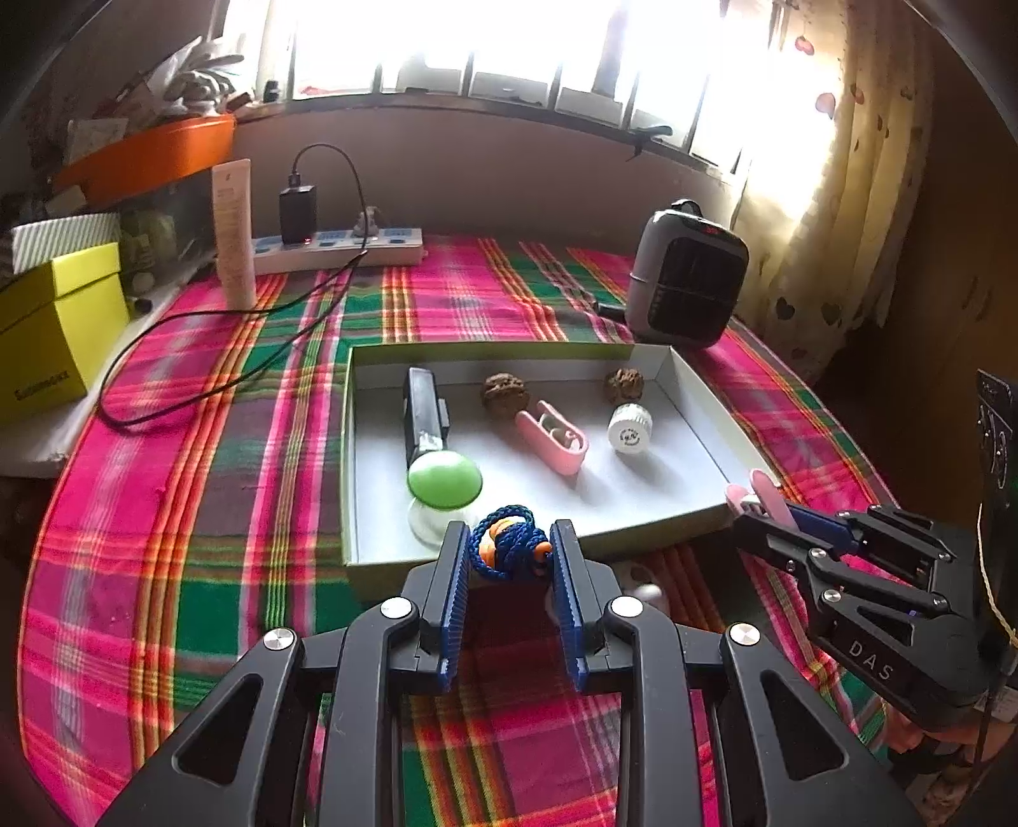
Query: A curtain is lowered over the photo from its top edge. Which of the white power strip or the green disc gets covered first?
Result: The white power strip
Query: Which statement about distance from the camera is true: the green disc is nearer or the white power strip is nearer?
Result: The green disc is nearer
